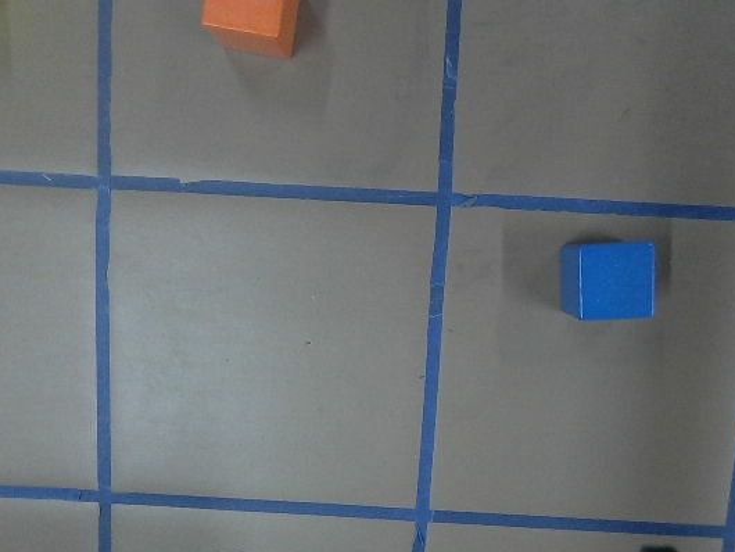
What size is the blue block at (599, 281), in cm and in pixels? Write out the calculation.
Physical span ≈ 5.9 cm
Edges: (562, 281), (653, 281)
Span in pixels = 653 - 562 = 91 px
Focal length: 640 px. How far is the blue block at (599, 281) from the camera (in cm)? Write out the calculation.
Depth = focal length × physical span / span in pixels = 640 × 5.9 / 91 = 41.5 cm
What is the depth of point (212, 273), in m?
0.47
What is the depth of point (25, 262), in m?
0.47
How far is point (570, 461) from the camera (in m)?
0.49
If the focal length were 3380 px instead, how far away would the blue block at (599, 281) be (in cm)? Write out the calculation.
Depth = focal length × physical span / span in pixels = 3380 × 5.9 / 91 = 219.1 cm
